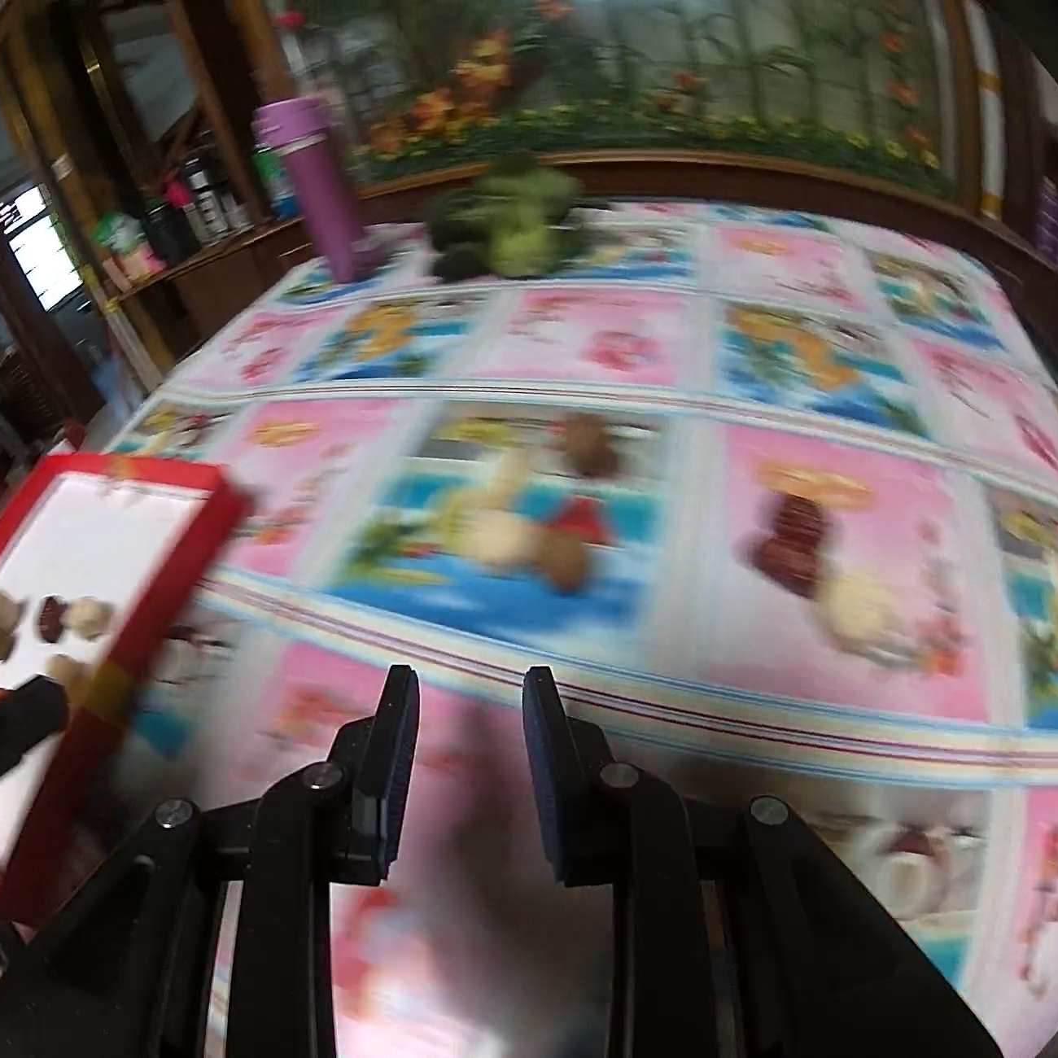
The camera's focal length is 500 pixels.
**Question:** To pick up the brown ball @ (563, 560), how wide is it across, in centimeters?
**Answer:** Around 1.8 centimeters across.

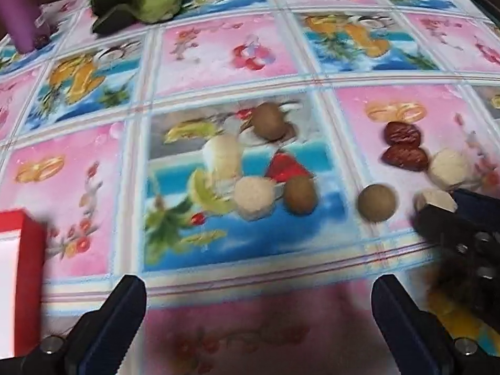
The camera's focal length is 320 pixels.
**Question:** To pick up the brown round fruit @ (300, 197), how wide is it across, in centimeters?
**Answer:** Around 1.8 centimeters across.

